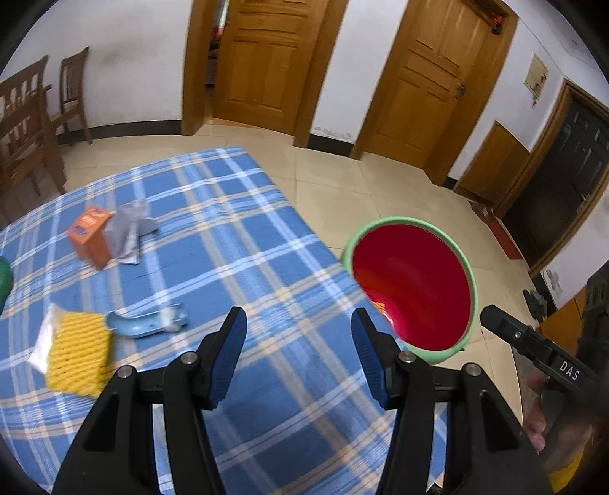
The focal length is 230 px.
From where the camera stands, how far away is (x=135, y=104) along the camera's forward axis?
120.0 centimetres

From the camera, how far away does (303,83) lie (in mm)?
1413

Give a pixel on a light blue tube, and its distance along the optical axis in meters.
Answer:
(146, 324), 0.157 meters

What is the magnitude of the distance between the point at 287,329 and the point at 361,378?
0.079 metres

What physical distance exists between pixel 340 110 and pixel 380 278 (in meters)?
1.410

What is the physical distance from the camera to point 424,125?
1664 mm

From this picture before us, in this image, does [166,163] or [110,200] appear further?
[166,163]

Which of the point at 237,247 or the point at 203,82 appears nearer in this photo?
the point at 237,247

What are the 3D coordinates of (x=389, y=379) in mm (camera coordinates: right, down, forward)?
(30, 44, 68)

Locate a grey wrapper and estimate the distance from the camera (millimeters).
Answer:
(129,232), 192 millimeters

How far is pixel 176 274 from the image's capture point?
205 millimetres

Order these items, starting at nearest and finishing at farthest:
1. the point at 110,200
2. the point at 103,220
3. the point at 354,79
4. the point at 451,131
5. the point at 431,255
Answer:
the point at 103,220 → the point at 110,200 → the point at 431,255 → the point at 354,79 → the point at 451,131

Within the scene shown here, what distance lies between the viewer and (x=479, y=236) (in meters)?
1.535

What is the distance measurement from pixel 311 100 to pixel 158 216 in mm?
1528

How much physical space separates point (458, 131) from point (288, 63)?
1528mm

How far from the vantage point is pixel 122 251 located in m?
0.189

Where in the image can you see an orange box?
(91, 233)

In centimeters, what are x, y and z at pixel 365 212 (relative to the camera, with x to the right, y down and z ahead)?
(36.2, -22.5, 129.2)

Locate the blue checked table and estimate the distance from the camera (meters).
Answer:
[212, 273], 0.215 meters

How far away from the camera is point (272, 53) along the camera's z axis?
127.8 cm

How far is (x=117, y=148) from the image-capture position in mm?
1253
